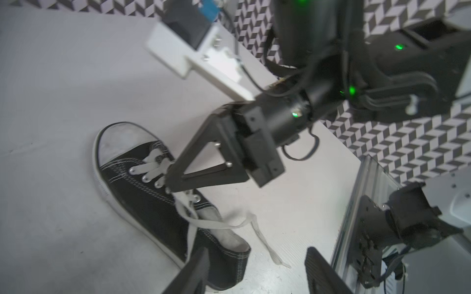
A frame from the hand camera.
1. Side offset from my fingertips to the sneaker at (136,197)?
Looks like 137 millimeters to the left.
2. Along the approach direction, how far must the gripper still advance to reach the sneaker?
About 98 millimeters, forward only.
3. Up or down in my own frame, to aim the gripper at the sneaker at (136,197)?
Shift down.
